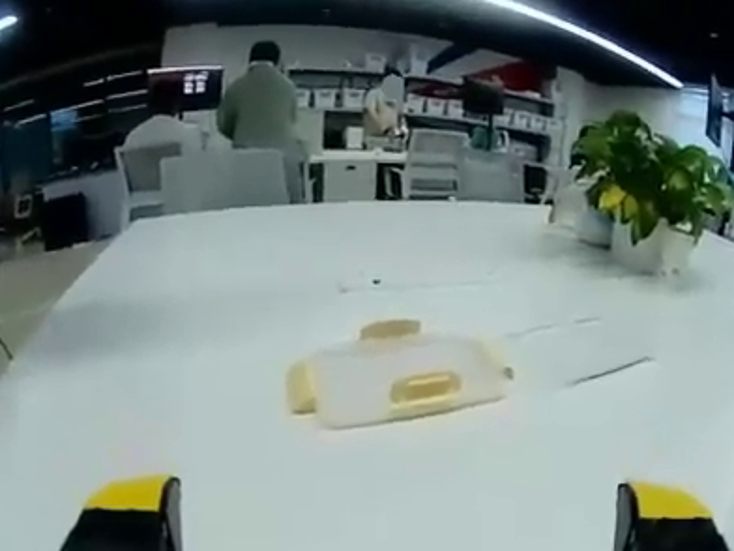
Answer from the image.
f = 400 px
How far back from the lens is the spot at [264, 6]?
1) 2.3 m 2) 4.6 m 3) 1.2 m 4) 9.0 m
2) 4.6 m

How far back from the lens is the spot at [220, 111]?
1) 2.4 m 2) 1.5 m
1) 2.4 m

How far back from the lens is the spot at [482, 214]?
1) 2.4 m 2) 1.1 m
2) 1.1 m

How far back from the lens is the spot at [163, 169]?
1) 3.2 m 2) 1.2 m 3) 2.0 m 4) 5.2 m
2) 1.2 m

